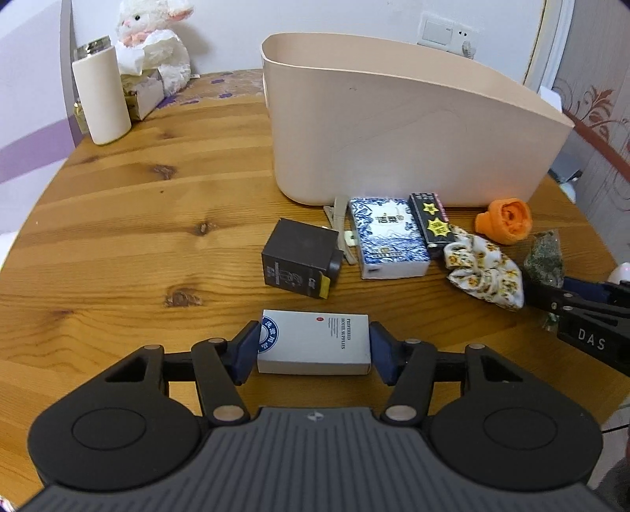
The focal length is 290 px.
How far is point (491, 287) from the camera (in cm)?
18.0
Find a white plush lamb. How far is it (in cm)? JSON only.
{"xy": [147, 43], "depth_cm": 33.5}
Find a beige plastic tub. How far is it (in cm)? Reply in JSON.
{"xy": [368, 116], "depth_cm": 16.7}
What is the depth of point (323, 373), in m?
0.14
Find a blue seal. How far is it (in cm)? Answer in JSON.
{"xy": [270, 329], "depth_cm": 14.2}
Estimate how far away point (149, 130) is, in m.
0.34
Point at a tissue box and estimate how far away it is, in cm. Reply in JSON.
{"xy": [298, 344], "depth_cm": 13.8}
